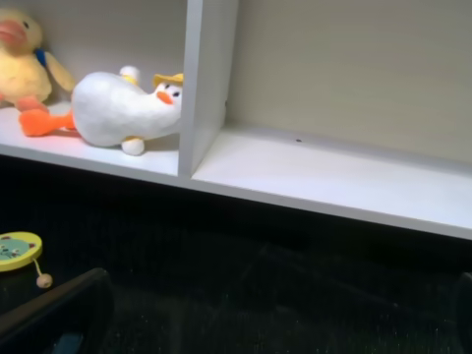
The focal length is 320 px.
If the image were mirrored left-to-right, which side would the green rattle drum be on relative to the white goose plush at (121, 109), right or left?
right

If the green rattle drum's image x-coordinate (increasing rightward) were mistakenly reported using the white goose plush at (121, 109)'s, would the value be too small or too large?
too large

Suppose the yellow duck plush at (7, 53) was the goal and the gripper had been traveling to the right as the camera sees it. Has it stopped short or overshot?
overshot

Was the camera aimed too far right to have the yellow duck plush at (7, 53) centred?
yes

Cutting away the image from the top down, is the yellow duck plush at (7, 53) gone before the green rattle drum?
yes

